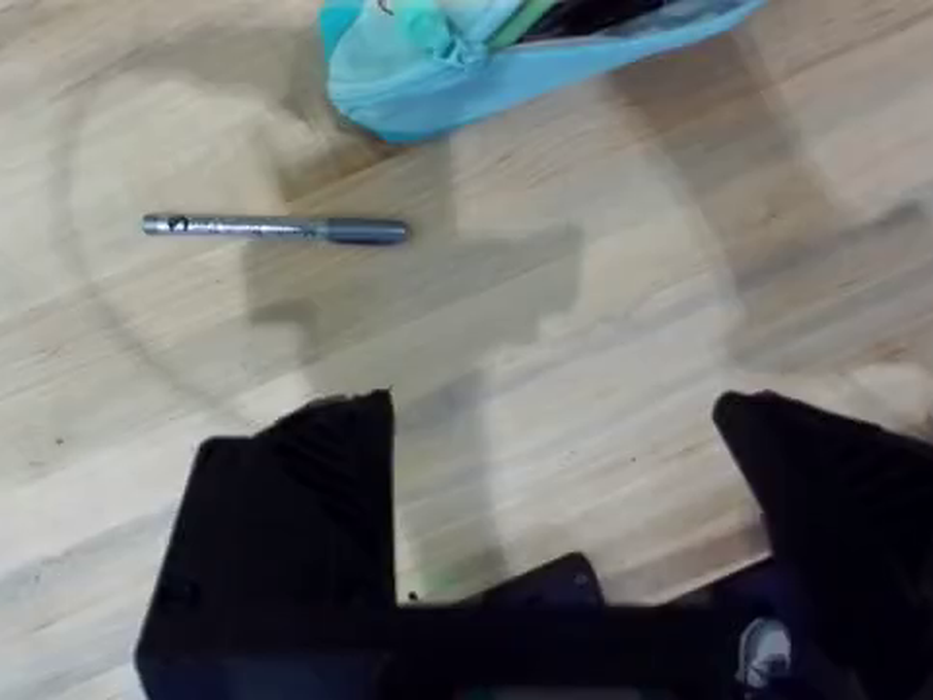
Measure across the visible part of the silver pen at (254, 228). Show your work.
Real size ~ 14.4 cm
Opposite edges: (142, 226), (409, 232)
Size in pixels = sqrt((409 - 142)**2 + (232 - 226)**2) = 267 px
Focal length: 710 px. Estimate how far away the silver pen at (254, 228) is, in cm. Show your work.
Distance = focal length * real size / size in pixels = 710 * 14.4 / 267 = 38.3 cm
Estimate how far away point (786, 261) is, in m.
0.45
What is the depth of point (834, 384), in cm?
47.5
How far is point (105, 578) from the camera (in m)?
0.44
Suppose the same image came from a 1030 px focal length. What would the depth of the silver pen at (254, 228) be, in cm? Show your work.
Distance = focal length * real size / size in pixels = 1030 * 14.4 / 267 = 55.6 cm
